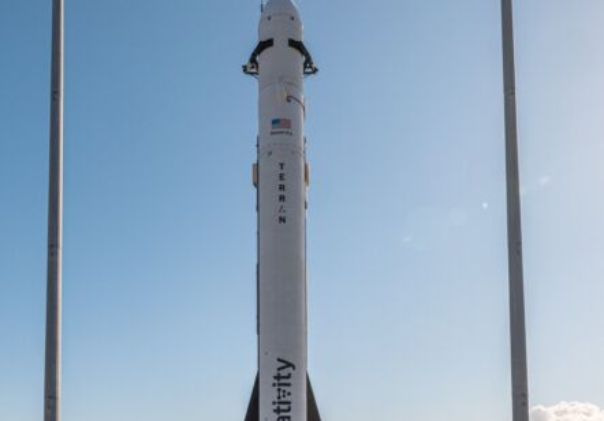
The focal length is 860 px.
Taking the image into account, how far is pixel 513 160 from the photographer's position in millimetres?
16181

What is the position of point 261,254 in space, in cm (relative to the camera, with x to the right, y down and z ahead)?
(-121, 133, 2562)

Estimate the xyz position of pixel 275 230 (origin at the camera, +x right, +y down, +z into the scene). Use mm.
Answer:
(-796, 596, 25521)

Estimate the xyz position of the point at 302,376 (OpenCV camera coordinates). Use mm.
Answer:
(18, 4792, 24540)

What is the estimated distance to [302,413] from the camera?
24269mm

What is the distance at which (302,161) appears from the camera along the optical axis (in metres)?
26.4

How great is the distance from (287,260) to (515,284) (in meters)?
10.7

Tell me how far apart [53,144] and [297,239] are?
10.3m

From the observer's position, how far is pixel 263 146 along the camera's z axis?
86.4 ft

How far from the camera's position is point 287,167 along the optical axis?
25825mm

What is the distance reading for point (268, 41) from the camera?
27552mm

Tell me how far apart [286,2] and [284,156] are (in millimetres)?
5573

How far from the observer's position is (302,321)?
2513 centimetres

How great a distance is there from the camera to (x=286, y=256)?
25368 millimetres

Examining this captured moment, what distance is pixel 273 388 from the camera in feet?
79.7
